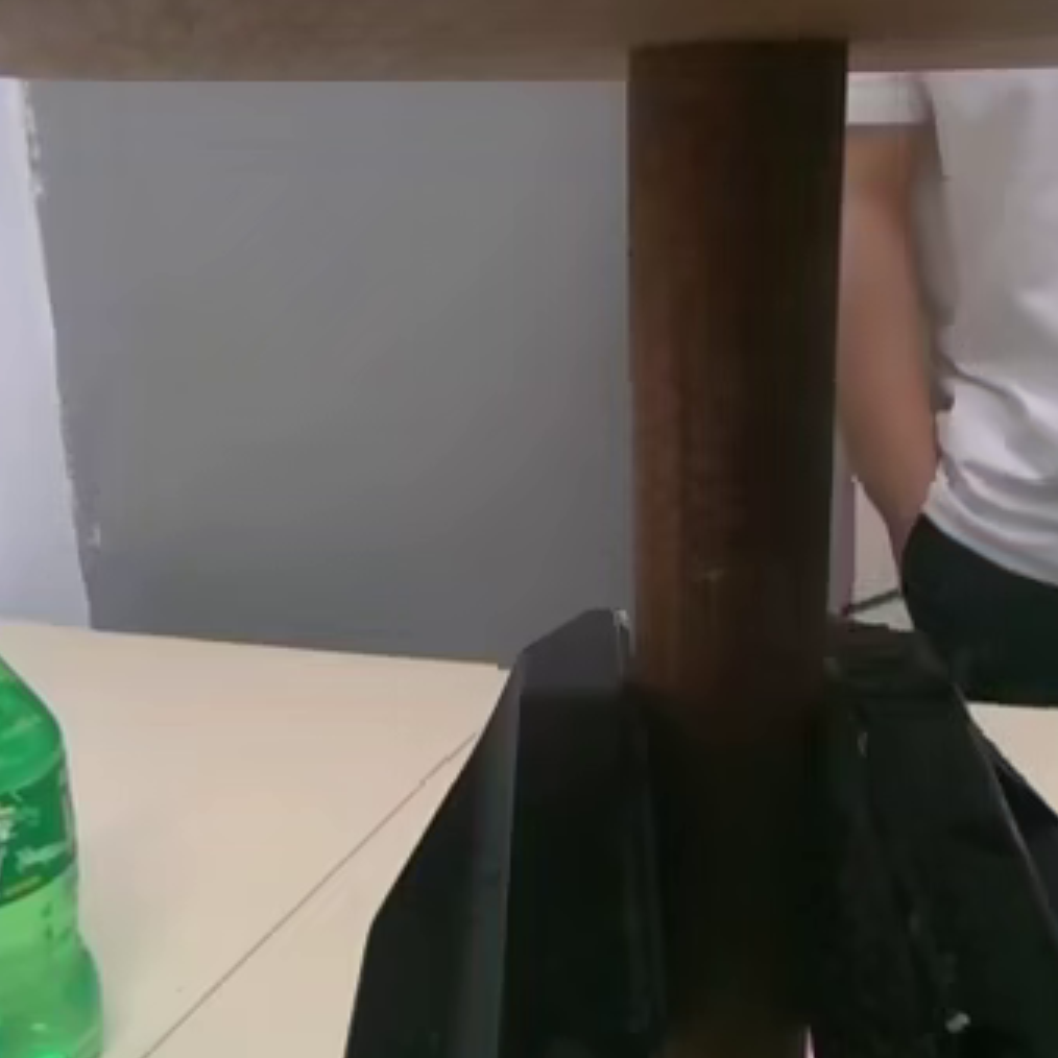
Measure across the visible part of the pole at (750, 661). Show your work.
Physical size ≈ 1.2 cm
Endpoints: (637, 658), (819, 664)
Apparent size = √((819 - 637)² + (664 - 658)²) = 182 px
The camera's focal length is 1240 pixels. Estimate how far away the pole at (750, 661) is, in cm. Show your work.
Distance = focal length · physical size / apparent size = 1240 · 1.2 / 182 = 8.2 cm
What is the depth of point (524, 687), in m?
0.08
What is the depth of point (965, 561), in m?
0.79
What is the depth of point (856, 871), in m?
0.07
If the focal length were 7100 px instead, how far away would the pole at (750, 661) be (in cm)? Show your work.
Distance = focal length · physical size / apparent size = 7100 · 1.2 / 182 = 46.8 cm
